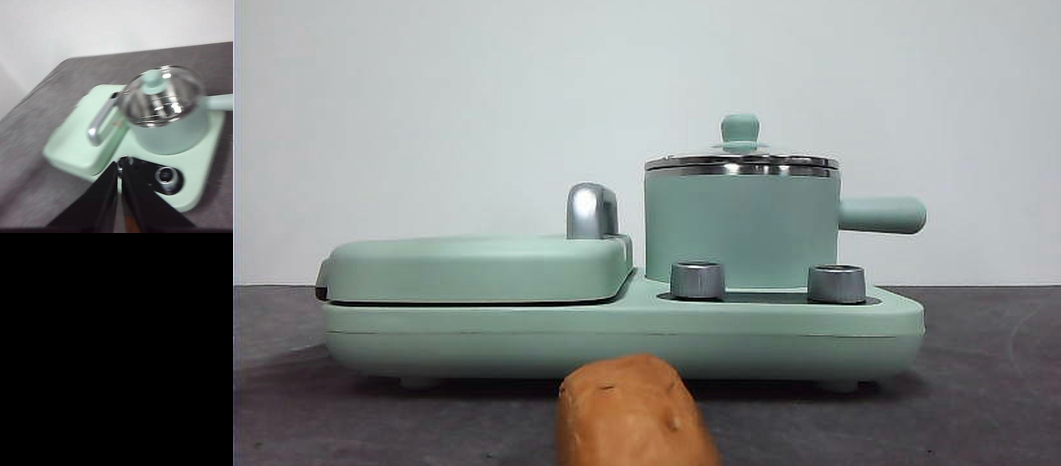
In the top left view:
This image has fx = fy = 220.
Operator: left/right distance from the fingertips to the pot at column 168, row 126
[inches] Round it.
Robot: right: 3
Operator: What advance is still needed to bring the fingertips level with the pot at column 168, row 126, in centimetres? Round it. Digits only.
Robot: 22
